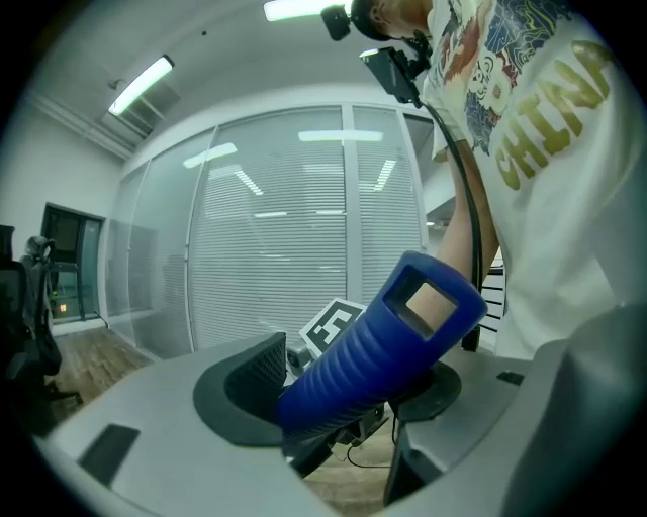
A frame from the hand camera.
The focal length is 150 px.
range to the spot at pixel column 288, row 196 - 95.3 centimetres.
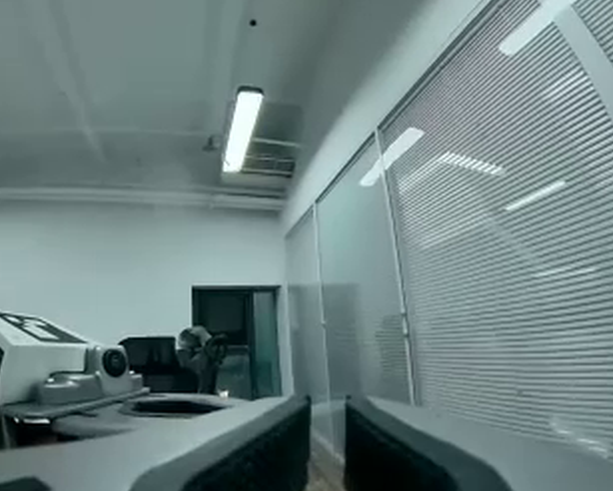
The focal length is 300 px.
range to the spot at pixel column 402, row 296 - 162.0 centimetres.
